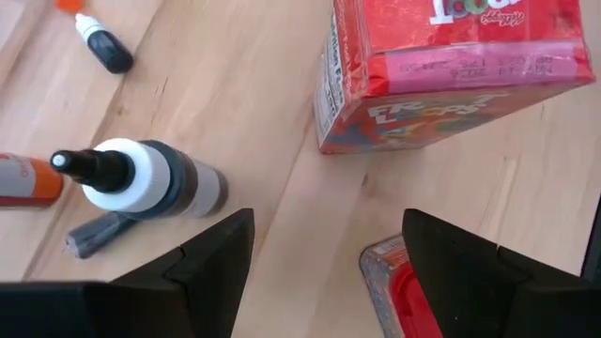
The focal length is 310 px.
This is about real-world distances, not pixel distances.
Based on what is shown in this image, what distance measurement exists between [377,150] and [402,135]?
0.048 metres

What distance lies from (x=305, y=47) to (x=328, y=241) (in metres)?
0.137

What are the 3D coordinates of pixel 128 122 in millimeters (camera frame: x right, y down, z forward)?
(-122, -34, 211)

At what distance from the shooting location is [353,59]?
9.2 centimetres

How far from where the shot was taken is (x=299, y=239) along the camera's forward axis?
0.201 m

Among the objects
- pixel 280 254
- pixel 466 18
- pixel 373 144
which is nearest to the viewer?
pixel 466 18

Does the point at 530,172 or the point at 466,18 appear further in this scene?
the point at 530,172

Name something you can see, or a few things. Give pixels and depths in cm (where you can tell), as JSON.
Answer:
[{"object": "small red-lidded clear jar", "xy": [389, 291]}, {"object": "red cardboard cereal packet", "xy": [451, 65], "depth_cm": 8.5}]

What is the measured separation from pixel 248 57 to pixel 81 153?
14.8 cm

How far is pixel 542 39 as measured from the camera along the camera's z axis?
0.280 ft

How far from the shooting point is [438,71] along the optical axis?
0.279 feet

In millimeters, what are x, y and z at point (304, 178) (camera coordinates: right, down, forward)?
(1, 5, 206)

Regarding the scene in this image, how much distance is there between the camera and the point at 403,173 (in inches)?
8.08

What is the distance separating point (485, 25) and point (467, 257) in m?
0.064

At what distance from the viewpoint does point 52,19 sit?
0.722 ft

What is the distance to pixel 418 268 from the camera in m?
0.095

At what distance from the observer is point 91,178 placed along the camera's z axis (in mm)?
97
